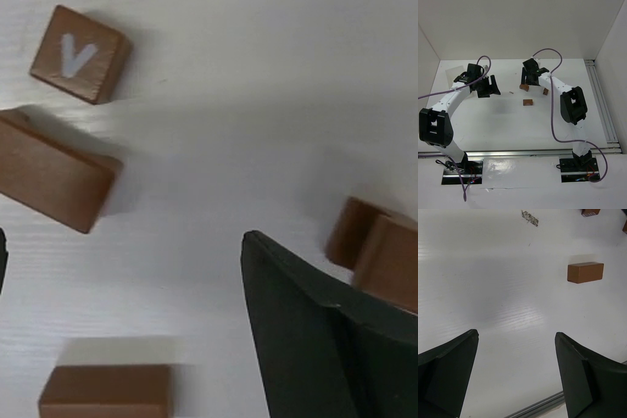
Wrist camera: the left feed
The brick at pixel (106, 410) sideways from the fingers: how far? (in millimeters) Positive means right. -9
